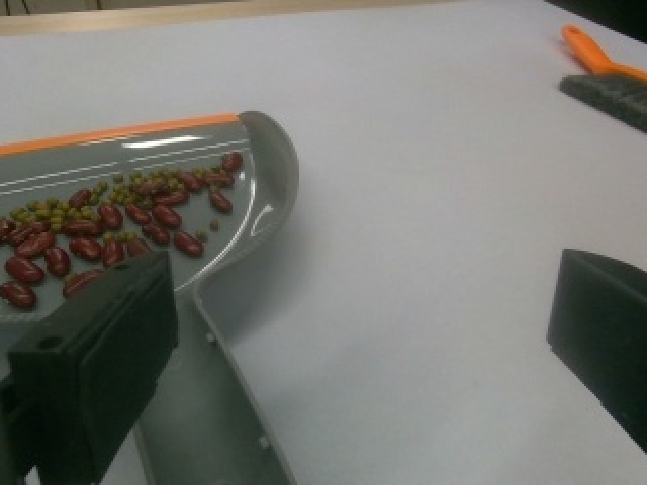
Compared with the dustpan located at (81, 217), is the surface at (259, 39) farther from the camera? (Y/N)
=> Y
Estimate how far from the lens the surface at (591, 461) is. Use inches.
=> 6.1 inches
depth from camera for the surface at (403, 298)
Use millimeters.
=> 195 millimeters
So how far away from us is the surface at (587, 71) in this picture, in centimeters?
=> 43.4 centimeters
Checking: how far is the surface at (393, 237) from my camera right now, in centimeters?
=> 22.1 centimeters
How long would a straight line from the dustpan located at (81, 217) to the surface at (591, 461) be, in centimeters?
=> 21.5 centimeters
